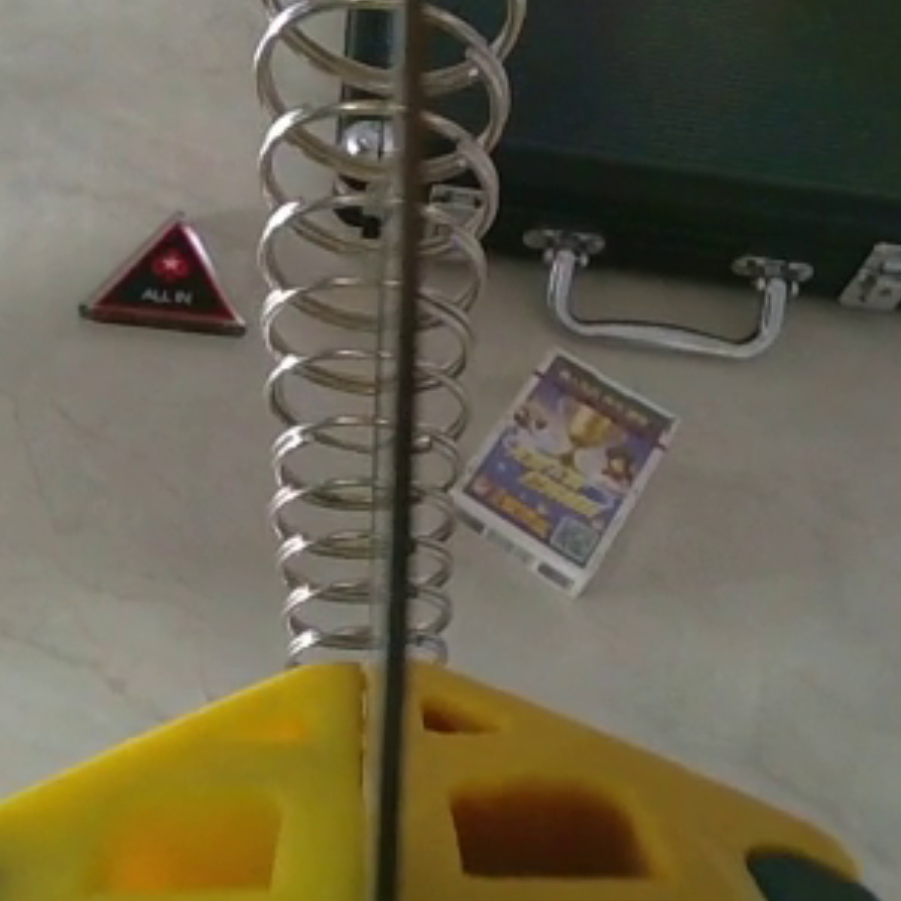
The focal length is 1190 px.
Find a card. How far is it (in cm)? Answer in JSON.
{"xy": [569, 452], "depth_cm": 46.4}
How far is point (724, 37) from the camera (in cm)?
56.6
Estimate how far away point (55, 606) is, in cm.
41.7
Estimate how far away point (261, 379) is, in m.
0.49
